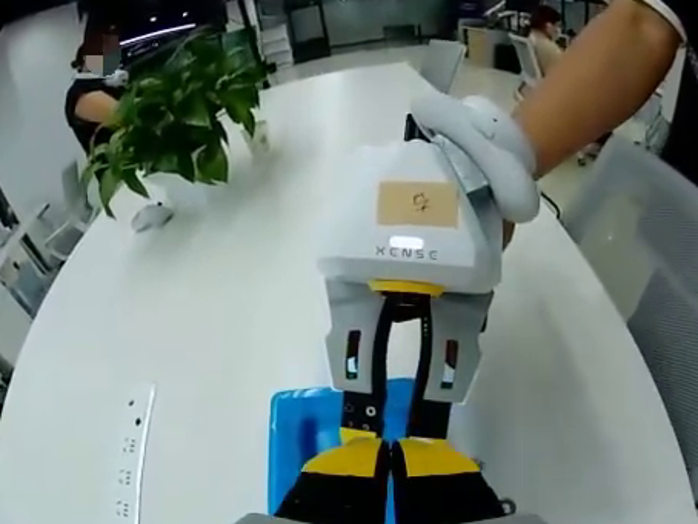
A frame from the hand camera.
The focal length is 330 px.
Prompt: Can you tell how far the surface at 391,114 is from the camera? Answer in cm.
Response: It's 82.0 cm away.

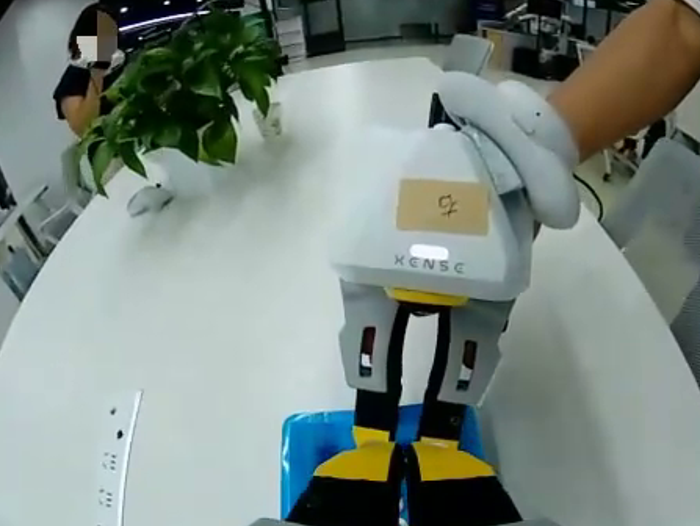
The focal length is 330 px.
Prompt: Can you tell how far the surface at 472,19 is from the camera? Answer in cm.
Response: It's 472.1 cm away.

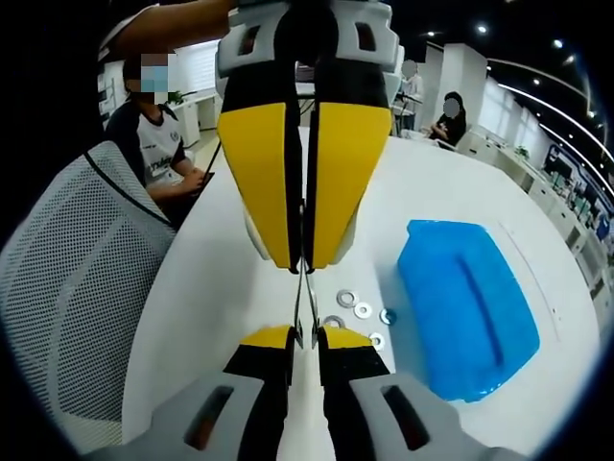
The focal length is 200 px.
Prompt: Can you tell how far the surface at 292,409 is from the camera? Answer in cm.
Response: It's 10.2 cm away.

